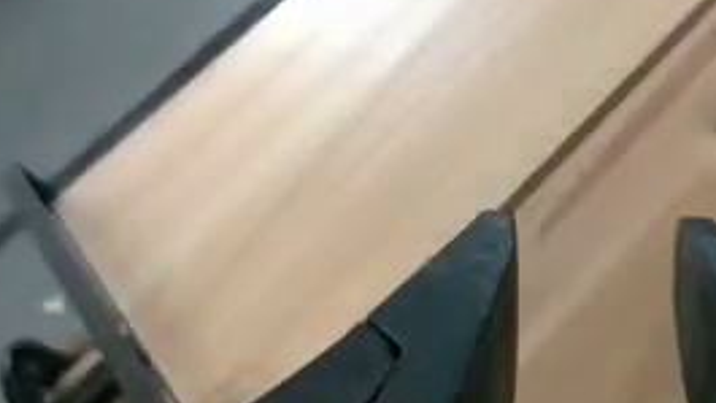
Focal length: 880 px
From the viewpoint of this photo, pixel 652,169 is 0.50 metres away.
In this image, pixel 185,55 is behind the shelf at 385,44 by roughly 1.75 metres.
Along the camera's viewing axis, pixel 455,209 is 0.37 metres out.
